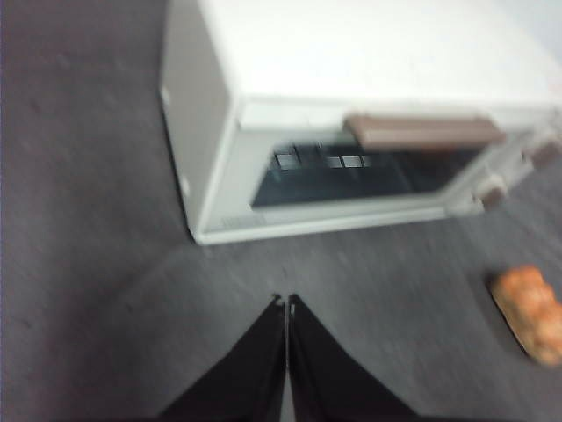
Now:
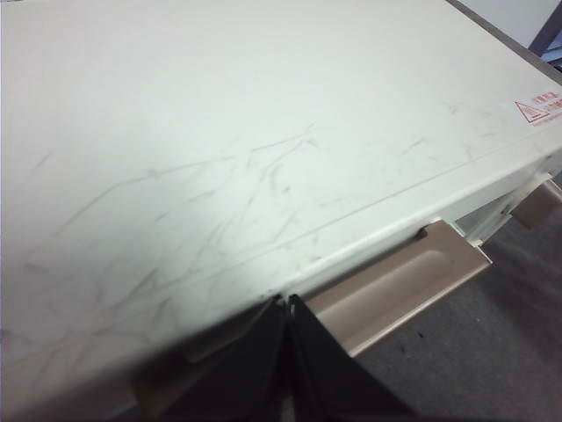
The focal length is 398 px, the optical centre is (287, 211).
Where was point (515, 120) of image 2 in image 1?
[541, 82]
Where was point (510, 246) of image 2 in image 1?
[523, 218]
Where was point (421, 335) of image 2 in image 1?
[443, 246]
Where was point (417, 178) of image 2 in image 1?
[480, 84]
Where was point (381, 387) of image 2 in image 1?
on the gripper
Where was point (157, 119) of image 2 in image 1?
[358, 21]
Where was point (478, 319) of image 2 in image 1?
[486, 251]
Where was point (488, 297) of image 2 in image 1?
[497, 242]
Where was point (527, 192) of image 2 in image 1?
[540, 140]
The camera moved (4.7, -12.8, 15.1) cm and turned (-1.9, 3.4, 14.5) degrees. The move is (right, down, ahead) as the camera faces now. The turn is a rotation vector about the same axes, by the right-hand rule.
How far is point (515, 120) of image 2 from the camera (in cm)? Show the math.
Match in image 1: (541, 82)
Lens distortion: small
Without the rotation = (541, 82) rotated by (1.9, -3.4, -14.5) degrees = (472, 16)
Disparity in y = 16 - 120 = -104 px
Pixels from centre = 16 - 211 = -195 px
Depth = (focal length * move down - pixels from centre * move ahead) / disparity = (398 * (-12.8) - (-195) * 15.1) / (-104) = (-5094.4 - (-2944.5)) / (-104) = -2149.9 / (-104) = 20.7 cm
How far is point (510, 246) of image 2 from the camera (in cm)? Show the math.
Match in image 1: (523, 218)
Lens distortion: small
Without the rotation = (523, 218) rotated by (1.9, -3.4, -14.5) degrees = (486, 150)
Disparity in y = 150 - 246 = -96 px
Pixels from centre = 150 - 211 = -61 px
Depth = (focal length * move down - pixels from centre * move ahead) / disparity = (398 * (-12.8) - (-61) * 15.1) / (-96) = (-5094.4 - (-921.1)) / (-96) = -4173.3 / (-96) = 43.5 cm
